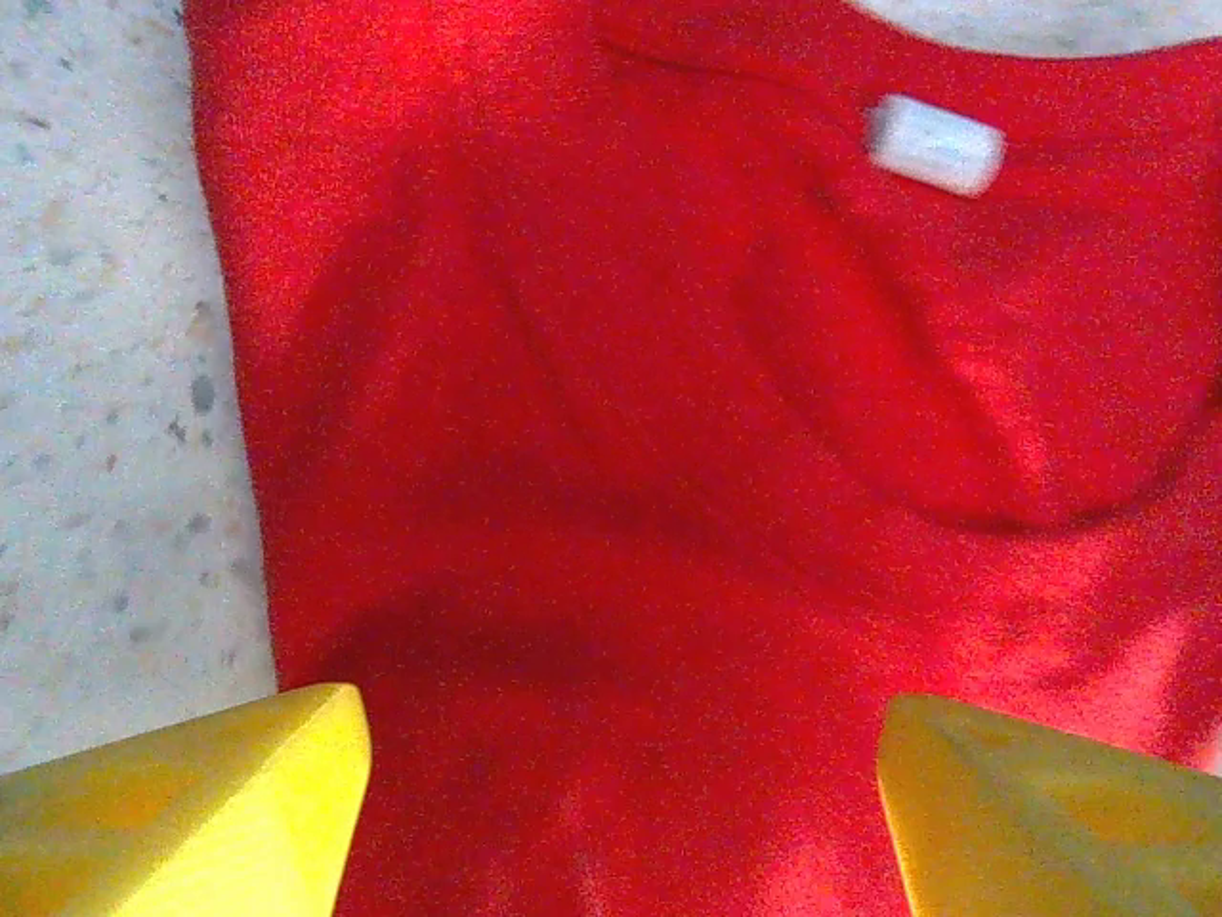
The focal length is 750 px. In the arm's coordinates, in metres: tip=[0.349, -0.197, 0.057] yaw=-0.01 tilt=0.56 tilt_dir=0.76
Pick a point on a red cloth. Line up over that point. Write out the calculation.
Red cloth: pixel (680, 434)
Going straight down, the gripper lands at: (536, 643)
Gap right in the picture ≈ 0.029 m
Gap up in the picture ≈ 0.034 m
Picture right, in the arm's axes = (cos(yaw), sin(yaw)) = (cos(-0.01), sin(-0.01)) = (1.000, -0.010)
Picture up, in the arm's axes = (-sin(yaw), cos(yaw)) = (0.010, 1.000)
Move = gap right × picture right + gap up × picture up = 0.029 × (1.000, -0.010) + 0.034 × (0.010, 1.000) = (0.029, 0.034) m
Goal = tip + move = (0.349, -0.197) + (0.029, 0.034) = (0.378, -0.163) m
Distance to move = √(0.029² + 0.034²) = 0.045 m
Lined up before moving (within 0.02 m)? 0.045 ≥ 0.02, so no
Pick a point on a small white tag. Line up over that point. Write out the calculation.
Small white tag: pixel (930, 144)
Going straight down, the gripper lands at: (536, 643)
Gap right in the picture ≈ 0.078 m
Gap up in the picture ≈ 0.090 m
Picture right, in the arm's axes = (cos(yaw), sin(yaw)) = (cos(-0.01), sin(-0.01)) = (1.000, -0.010)
Picture up, in the arm's axes = (-sin(yaw), cos(yaw)) = (0.010, 1.000)
Move = gap right × picture right + gap up × picture up = 0.078 × (1.000, -0.010) + 0.090 × (0.010, 1.000) = (0.079, 0.089) m
Goal = tip + move = (0.349, -0.197) + (0.079, 0.089) = (0.428, -0.108) m
Distance to move = √(0.079² + 0.089²) = 0.119 m
Lined up before moving (within 0.02 m)? 0.119 ≥ 0.02, so no
